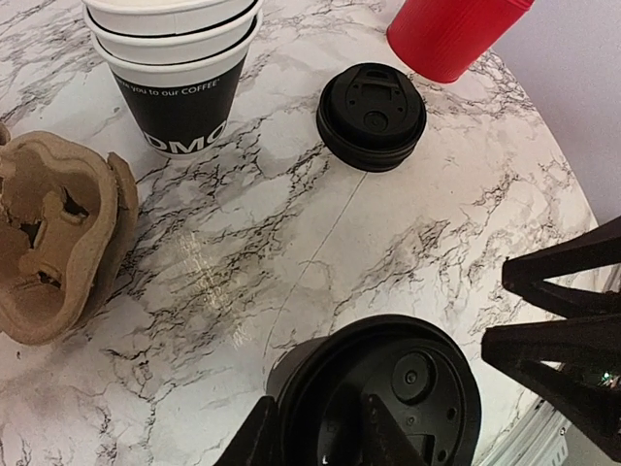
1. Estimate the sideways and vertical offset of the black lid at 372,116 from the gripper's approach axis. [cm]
4.1 centimeters to the right and 7.4 centimeters up
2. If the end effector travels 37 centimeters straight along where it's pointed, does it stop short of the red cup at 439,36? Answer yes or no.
no
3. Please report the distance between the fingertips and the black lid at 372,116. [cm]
approximately 21.0 centimeters
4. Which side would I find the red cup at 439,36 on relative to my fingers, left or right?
right
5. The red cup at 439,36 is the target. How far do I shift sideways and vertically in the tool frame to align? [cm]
12.2 centimeters to the right and 16.0 centimeters up
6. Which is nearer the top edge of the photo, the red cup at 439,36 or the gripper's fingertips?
the red cup at 439,36
